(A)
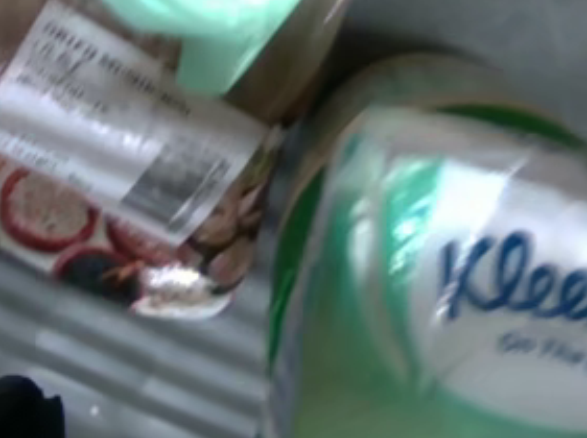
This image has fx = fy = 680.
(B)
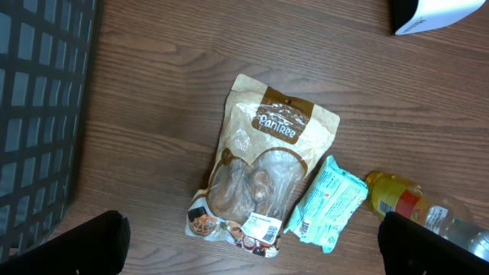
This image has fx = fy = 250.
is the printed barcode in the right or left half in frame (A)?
left
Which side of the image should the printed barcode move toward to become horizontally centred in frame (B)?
left
